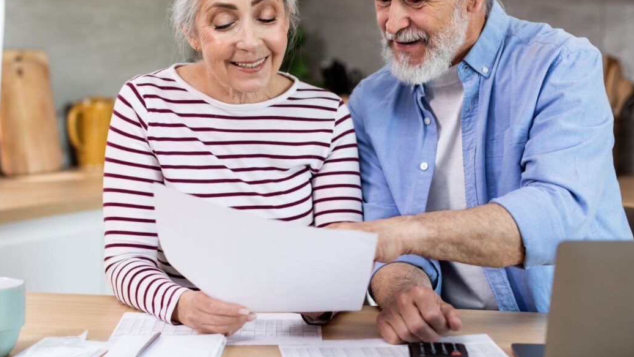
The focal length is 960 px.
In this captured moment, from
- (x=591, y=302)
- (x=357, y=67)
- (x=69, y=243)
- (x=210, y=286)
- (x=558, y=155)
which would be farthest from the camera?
(x=357, y=67)

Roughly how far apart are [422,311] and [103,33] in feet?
7.63

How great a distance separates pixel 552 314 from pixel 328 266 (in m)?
0.29

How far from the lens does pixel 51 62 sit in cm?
319

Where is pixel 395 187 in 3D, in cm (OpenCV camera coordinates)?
(15, 2, 180)

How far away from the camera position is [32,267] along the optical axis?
8.31ft

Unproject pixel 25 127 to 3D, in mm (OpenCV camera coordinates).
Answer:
(-918, -160, 3004)

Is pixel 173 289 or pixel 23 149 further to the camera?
pixel 23 149

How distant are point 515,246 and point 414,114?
17.0 inches

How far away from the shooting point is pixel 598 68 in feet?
5.56

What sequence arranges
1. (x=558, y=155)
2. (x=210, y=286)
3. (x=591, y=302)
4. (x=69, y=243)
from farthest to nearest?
1. (x=69, y=243)
2. (x=558, y=155)
3. (x=210, y=286)
4. (x=591, y=302)

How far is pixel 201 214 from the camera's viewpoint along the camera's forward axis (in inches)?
48.5

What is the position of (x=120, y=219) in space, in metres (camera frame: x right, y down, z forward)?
(-0.33, 0.07, 1.61)

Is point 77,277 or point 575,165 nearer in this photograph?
point 575,165

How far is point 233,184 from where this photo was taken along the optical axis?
1675 millimetres

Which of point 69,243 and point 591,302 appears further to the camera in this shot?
point 69,243

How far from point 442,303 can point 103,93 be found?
89.4 inches

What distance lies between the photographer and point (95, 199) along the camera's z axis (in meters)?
2.68

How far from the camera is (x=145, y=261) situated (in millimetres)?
1597

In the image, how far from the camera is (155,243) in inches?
64.5

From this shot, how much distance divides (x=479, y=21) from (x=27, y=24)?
181 cm

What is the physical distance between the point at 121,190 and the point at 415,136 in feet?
1.83

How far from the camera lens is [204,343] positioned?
4.30 feet
